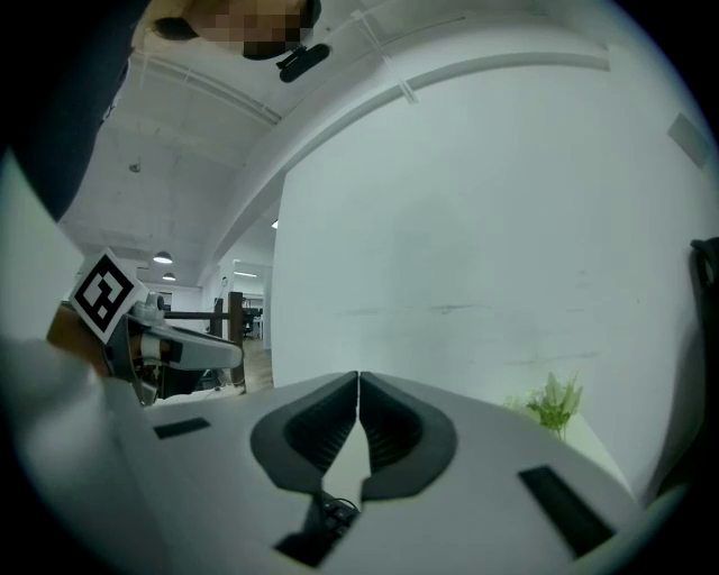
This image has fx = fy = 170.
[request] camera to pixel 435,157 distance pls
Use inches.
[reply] 19.1 in
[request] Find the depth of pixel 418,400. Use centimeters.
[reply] 7.1 cm
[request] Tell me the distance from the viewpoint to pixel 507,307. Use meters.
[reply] 0.348 m
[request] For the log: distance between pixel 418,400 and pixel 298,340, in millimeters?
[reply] 840 mm
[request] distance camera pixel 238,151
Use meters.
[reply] 1.997 m
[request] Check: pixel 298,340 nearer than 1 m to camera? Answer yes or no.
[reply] yes
